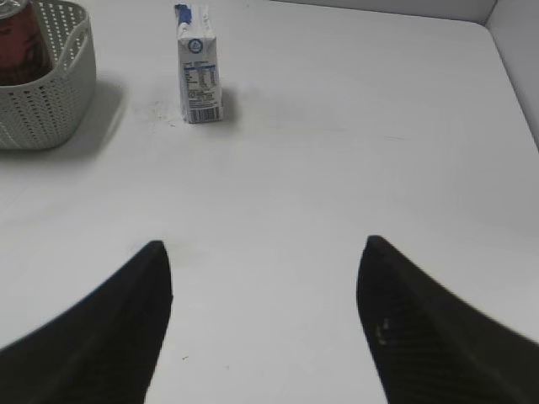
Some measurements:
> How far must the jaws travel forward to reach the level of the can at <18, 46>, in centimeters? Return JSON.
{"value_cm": 28.7}
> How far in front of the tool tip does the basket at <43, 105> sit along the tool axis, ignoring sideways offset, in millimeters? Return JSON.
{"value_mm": 278}
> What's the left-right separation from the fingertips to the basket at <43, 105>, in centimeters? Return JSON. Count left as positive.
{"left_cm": 19.7}
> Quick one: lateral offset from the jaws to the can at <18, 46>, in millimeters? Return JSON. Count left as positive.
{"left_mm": 211}
